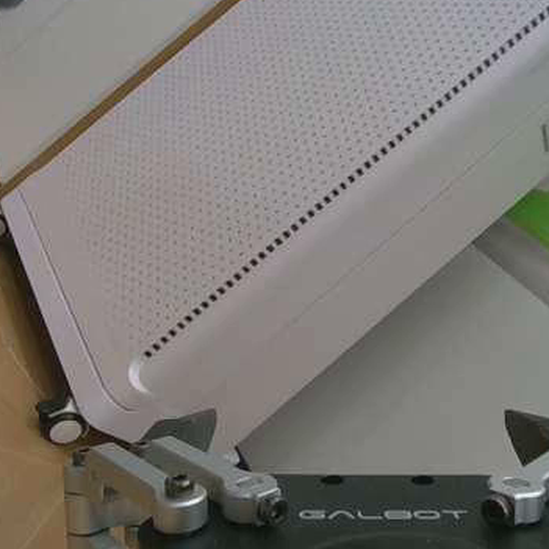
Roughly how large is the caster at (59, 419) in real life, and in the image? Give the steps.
True span: about 6.2 cm
Endpoints: (50, 400), (71, 442)
Span in the image = sqrt((71 - 50)^2 + (442 - 400)^2) = 47 px
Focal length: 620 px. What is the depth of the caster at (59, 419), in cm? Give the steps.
Depth = focal length * true span / span in the image = 620 * 6.2 / 47 = 81.8 cm
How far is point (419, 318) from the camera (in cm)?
121.4
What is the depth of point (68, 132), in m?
1.12
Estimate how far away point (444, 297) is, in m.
1.21
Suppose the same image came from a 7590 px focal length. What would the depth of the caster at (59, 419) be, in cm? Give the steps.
Depth = focal length * true span / span in the image = 7590 * 6.2 / 47 = 1001.2 cm
